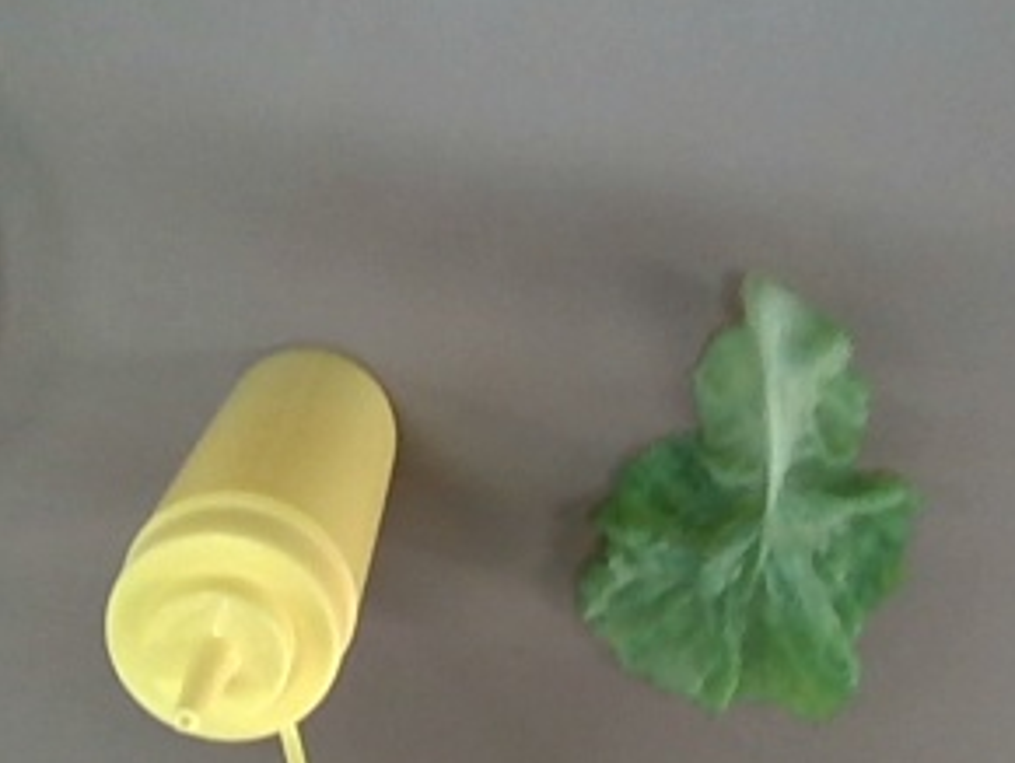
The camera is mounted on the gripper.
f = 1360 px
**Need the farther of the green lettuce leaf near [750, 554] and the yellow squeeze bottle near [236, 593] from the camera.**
the green lettuce leaf

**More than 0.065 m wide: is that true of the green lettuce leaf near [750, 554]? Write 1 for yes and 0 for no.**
1

